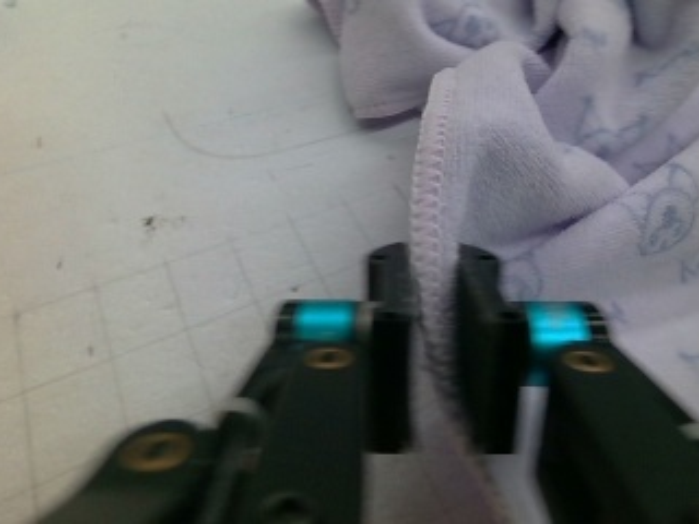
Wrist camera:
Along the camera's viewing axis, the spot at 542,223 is 13.8 cm out.
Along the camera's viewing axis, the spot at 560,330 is 7.7 cm out.
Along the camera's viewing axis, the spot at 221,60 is 20.7 cm out.
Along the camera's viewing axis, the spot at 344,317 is 8.4 cm out.
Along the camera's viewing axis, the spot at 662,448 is 5.2 cm out.
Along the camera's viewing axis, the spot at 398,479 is 11.2 cm out.
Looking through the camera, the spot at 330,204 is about 16.1 cm away.
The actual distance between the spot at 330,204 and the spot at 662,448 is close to 12.4 cm.
